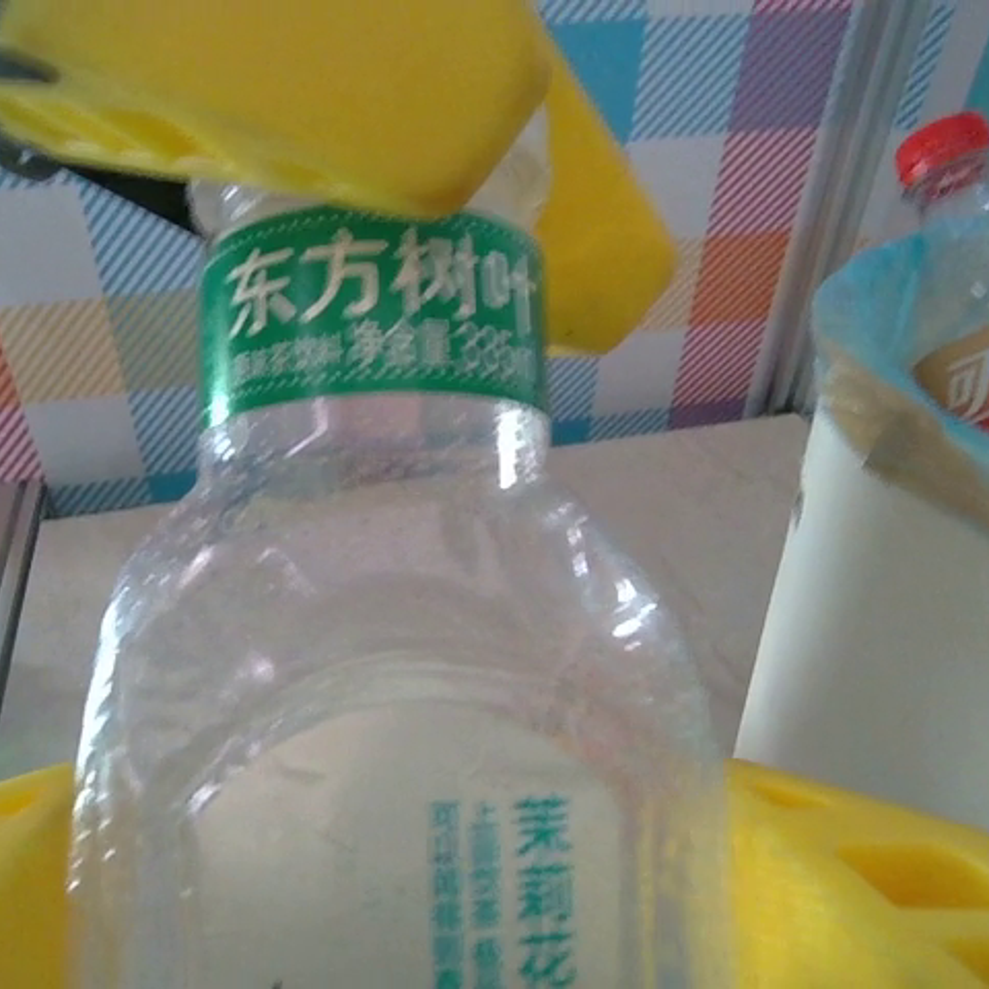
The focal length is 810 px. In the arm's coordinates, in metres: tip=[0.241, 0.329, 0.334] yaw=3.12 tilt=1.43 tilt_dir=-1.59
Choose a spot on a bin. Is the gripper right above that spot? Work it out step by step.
Bin: pixel (899, 621)
Where the gripper would land: (396, 802)
Error right in the image ≈ 0.137 m
Error up in the image ≈ 0.104 m
Image right, in the arm's axes = (cos(yaw), sin(yaw)) = (cos(3.12), sin(3.12)) = (-1.000, 0.022)
Image up, in the arm's axes = (-sin(yaw), cos(yaw)) = (-0.022, -1.000)
Move = error right · image right + error up · image up = 0.137 · (-1.000, 0.022) + 0.104 · (-0.022, -1.000) = (-0.139, -0.101) m
Goal = tip + move = (0.241, 0.329) + (-0.139, -0.101) = (0.102, 0.228) m
Distance to move = √((-0.139)² + (-0.101)²) = 0.172 m
Lined up (within 0.02 m)? 0.172 ≥ 0.02, so no
